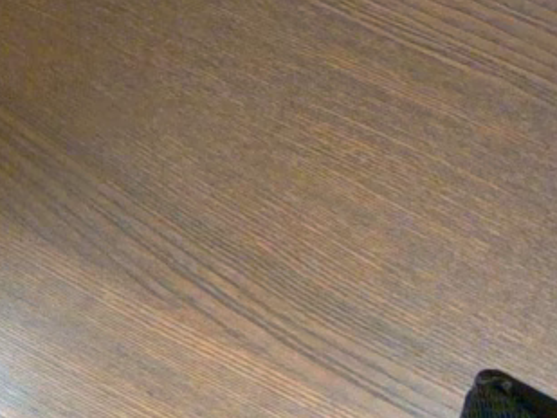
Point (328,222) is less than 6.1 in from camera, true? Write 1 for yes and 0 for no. 0
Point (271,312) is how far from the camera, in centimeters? 30.5 cm
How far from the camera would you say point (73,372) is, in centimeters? 30.6 cm
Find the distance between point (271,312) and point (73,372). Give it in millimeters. 112 mm
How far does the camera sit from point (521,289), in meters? 0.305 m
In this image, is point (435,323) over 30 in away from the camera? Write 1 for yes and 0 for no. 0
